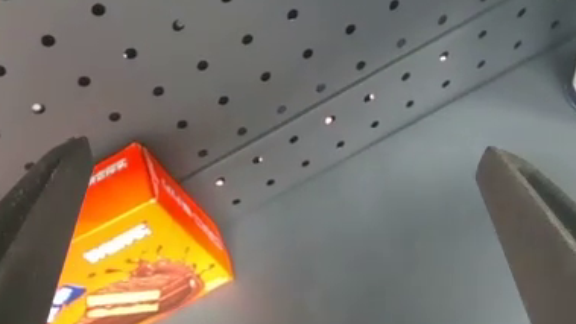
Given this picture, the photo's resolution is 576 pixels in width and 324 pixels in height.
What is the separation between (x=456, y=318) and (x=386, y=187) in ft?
0.288

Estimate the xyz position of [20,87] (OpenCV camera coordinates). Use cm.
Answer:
(-11.8, -3.3, 21.1)

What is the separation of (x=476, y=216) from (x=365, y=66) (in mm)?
104

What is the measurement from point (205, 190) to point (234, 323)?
80 millimetres

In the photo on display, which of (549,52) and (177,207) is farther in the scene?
(549,52)

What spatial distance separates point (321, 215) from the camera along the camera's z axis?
1.020 feet

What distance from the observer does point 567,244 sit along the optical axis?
0.314 ft

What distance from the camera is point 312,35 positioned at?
0.832 ft

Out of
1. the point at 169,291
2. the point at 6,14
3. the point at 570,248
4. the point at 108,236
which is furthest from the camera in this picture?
the point at 169,291

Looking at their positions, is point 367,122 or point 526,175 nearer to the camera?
point 526,175

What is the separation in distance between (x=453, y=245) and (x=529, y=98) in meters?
0.110

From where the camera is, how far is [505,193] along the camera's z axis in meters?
0.118

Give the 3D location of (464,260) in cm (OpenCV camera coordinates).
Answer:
(9.4, 5.3, 27.2)

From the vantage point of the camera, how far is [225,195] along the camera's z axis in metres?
0.307

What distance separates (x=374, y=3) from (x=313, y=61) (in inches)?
1.59

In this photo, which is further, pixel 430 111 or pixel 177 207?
pixel 430 111

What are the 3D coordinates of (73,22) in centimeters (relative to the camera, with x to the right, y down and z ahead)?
(-8.9, -5.8, 20.2)

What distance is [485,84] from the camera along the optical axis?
33.3 cm

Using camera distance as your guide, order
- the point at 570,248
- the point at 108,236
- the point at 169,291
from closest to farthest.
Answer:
the point at 570,248 < the point at 108,236 < the point at 169,291

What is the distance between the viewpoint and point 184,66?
0.237 m

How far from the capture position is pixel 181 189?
0.933ft

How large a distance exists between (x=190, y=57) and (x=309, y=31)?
0.198 ft

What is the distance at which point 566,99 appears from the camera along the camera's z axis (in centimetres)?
31.4
